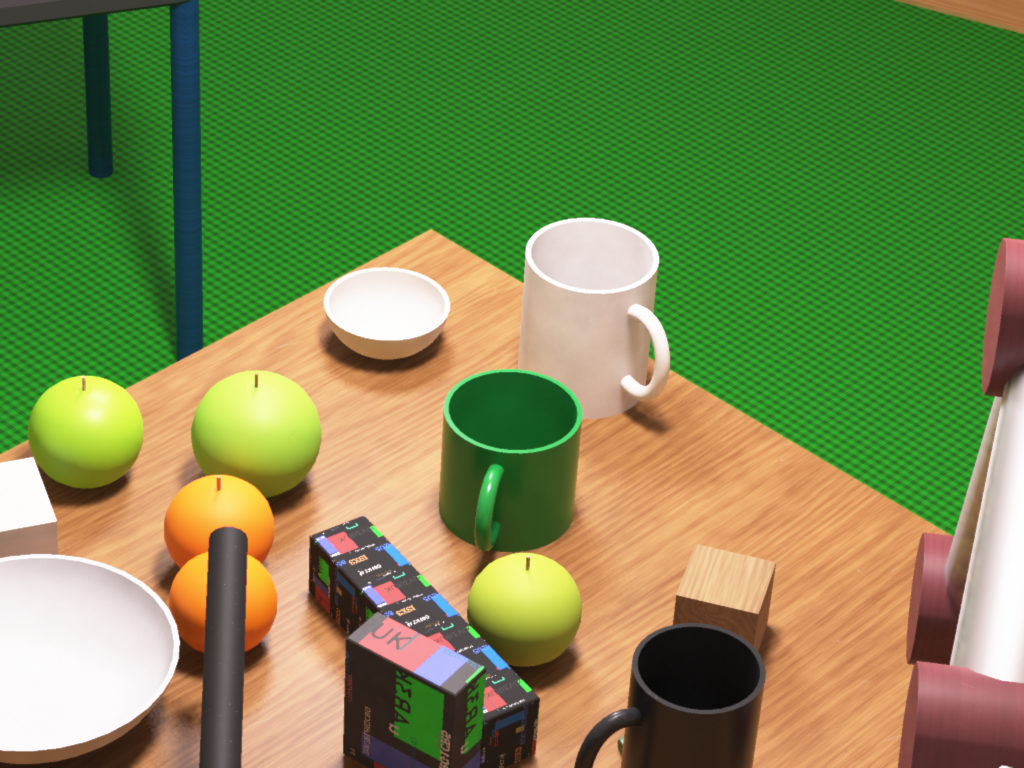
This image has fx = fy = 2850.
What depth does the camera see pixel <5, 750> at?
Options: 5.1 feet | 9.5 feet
5.1 feet
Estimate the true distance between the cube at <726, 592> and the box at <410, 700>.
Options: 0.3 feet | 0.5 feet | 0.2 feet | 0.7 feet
0.7 feet
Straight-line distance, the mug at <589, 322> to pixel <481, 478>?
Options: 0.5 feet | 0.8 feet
0.5 feet
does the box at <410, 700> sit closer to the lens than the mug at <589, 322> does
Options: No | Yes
Yes
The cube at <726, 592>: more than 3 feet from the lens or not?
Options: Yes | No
Yes
